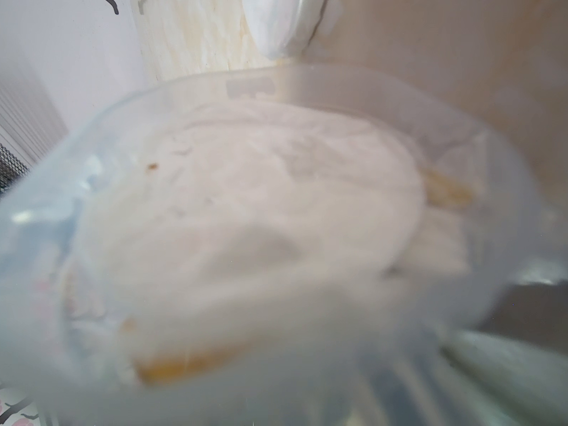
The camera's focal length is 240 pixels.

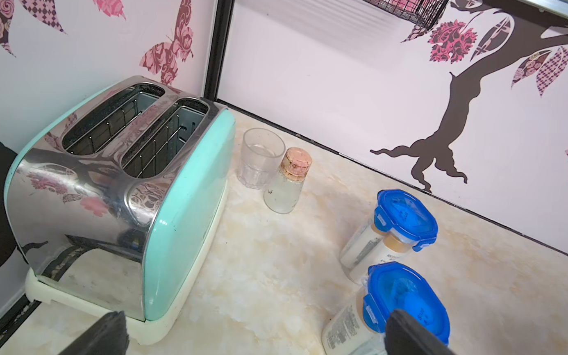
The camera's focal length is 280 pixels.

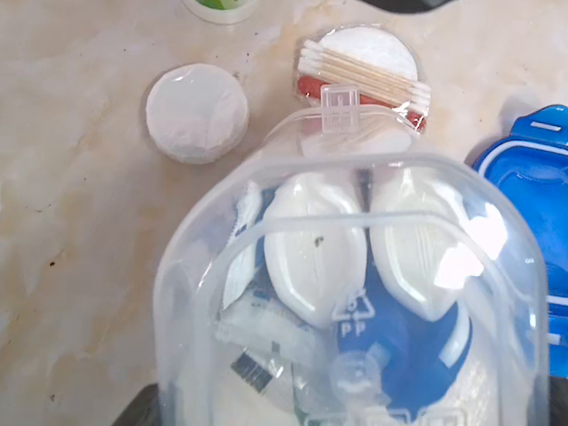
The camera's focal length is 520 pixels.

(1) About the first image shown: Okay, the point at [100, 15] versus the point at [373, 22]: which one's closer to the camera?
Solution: The point at [373, 22], it seems.
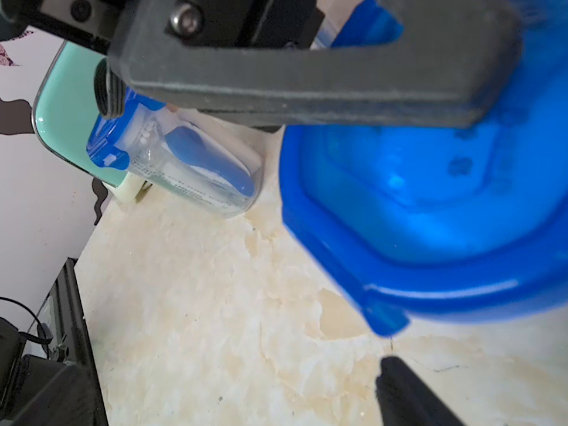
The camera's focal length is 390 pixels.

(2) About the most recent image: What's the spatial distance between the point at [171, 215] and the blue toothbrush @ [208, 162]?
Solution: Straight line: 18 cm.
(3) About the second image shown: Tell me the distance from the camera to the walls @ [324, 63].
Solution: 67 cm.
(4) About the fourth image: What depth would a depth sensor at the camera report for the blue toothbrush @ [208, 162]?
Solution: I'd estimate 33 cm.
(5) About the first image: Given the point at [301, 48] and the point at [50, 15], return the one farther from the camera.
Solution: The point at [50, 15] is further away.
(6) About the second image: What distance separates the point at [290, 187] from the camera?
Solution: It's 49 cm away.
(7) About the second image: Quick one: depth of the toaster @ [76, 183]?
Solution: Estimated at 22 cm.
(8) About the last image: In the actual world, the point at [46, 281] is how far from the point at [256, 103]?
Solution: roughly 80 cm
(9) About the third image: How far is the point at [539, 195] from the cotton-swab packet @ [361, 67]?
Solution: ~11 cm
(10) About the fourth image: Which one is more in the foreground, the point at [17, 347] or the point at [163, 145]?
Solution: The point at [163, 145], by the look of it.
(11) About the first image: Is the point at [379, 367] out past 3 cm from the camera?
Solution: Yes
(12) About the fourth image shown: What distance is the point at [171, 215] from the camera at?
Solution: Looks like 49 cm.
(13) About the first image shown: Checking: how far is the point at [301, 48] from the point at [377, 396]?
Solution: Estimated: 12 cm.
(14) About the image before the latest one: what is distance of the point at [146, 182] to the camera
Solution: The camera is 24 cm from the point at [146, 182].
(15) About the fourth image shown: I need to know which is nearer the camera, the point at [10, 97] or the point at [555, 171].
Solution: Pretty sure it's the point at [555, 171].
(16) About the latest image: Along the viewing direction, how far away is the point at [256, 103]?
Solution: Maybe 9 cm.
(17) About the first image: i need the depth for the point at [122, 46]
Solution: The camera is 54 cm from the point at [122, 46].
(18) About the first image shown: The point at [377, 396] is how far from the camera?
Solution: About 8 cm.
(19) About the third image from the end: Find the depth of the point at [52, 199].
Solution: Approximately 22 cm.
